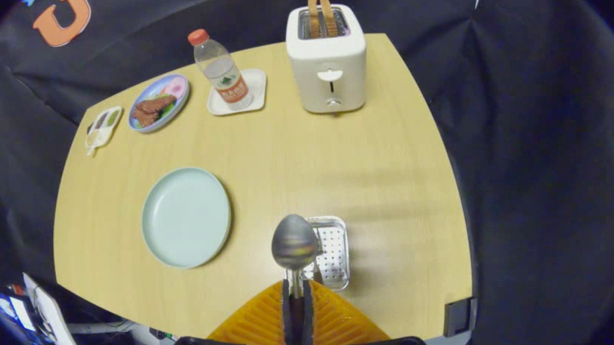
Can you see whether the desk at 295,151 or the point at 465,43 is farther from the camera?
The point at 465,43

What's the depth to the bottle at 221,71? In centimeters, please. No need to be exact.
37cm

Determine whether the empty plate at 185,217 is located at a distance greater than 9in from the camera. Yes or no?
Yes

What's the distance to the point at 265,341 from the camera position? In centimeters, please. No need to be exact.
7cm

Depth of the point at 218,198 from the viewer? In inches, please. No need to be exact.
16in

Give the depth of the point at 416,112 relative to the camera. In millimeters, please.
439mm

